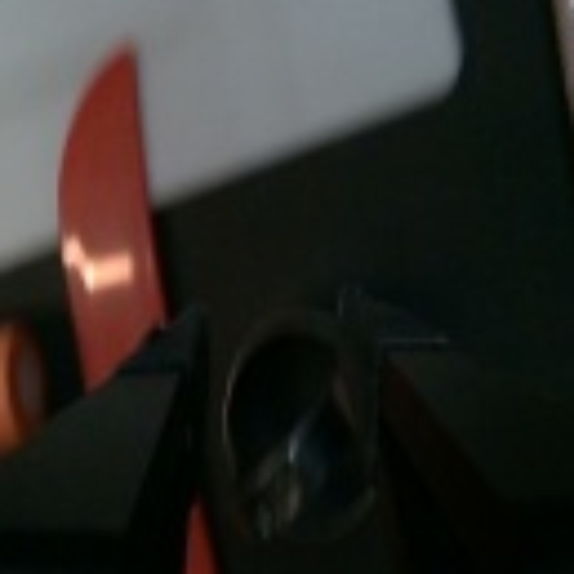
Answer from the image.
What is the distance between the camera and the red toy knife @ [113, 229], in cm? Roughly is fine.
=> 27 centimeters
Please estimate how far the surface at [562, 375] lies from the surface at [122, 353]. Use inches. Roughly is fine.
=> 6 inches
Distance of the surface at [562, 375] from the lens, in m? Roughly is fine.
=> 0.25 meters
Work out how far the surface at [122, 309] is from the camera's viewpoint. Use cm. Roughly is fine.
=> 27 centimeters
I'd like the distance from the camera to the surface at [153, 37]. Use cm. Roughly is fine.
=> 26 centimeters
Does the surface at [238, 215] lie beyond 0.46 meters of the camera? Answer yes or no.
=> no
